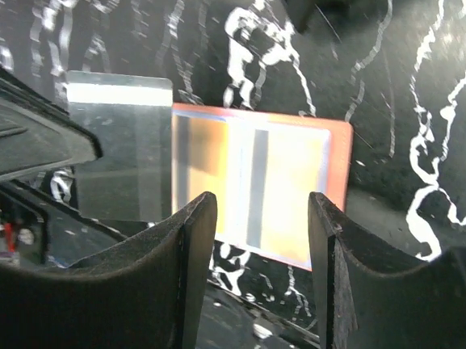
<question>Along the approach vector, what's the offset from the TCP to the credit card near (119, 147)?</question>
<answer>4.6 centimetres</answer>
<question>side-to-side offset of the credit card near (119, 147) from fingertips</question>
<answer>left: 7.8 centimetres</answer>
